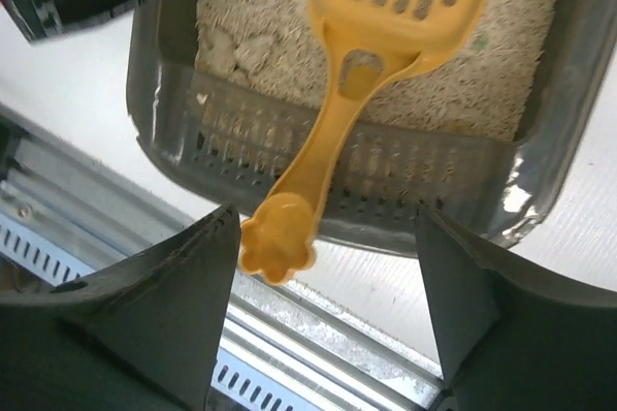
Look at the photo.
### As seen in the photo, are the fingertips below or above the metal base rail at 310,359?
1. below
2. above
2

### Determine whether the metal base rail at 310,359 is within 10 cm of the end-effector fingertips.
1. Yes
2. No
2

